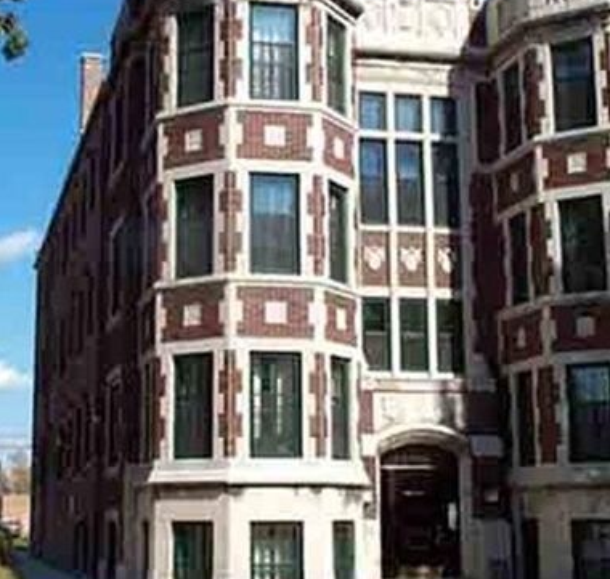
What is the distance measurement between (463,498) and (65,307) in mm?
17840

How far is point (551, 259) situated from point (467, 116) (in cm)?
416

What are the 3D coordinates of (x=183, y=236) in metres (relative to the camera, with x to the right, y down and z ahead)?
(-2.12, -0.93, 23.28)

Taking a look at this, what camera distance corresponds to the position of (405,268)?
26466 millimetres

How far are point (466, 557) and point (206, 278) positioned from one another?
7.80m

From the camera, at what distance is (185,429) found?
22.6 metres

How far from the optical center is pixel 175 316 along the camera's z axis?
23.0 meters

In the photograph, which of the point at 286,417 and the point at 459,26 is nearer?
the point at 286,417

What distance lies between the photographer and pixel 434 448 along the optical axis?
26.3 m

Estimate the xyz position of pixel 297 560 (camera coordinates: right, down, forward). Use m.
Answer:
(-0.12, 4.40, 21.78)

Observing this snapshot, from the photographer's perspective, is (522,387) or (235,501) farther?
(522,387)

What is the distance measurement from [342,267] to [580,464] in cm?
551

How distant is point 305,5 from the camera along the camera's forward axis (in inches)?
922

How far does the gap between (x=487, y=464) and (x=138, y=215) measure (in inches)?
329

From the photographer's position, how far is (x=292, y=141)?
75.4 feet

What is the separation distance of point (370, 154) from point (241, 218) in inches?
194

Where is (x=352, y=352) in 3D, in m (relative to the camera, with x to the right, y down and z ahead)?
(0.84, 1.11, 23.59)

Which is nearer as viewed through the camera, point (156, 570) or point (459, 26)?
point (156, 570)

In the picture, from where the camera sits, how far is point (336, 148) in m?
23.8

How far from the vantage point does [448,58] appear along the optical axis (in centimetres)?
2728

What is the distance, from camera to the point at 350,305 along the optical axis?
77.9 feet
